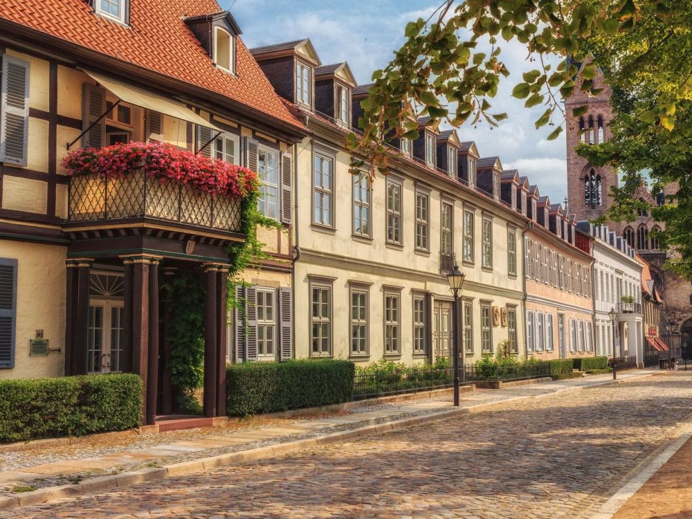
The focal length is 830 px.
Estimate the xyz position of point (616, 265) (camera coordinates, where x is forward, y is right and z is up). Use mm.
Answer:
(64053, 21057, -457)

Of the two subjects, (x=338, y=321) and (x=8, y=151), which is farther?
(x=338, y=321)

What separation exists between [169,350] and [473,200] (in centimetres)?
1901

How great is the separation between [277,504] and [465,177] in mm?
26690

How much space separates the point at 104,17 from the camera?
16.4 metres

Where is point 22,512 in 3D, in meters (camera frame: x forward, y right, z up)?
(8.46, -3.25, -2.54)

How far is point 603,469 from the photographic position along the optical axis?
1109cm

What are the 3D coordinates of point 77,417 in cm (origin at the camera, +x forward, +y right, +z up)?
(1323, -423, -249)

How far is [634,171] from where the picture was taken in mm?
21963

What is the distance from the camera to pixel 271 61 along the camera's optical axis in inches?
888

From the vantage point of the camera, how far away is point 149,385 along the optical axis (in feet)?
48.8

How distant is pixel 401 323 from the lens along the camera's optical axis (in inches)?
1072

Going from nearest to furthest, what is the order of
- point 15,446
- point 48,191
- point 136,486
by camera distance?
point 136,486 < point 15,446 < point 48,191

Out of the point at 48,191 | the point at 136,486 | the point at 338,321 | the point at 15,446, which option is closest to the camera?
the point at 136,486

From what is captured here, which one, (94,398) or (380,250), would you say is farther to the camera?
(380,250)

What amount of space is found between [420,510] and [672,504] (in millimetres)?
2623

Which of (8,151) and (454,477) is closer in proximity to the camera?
(454,477)

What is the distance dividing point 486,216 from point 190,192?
2184 centimetres

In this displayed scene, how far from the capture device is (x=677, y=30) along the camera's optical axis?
13.1m

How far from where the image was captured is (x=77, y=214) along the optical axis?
14804 mm

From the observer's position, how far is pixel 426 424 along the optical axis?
1811 centimetres

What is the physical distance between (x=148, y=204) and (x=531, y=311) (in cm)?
2961

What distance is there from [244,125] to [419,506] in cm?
1266
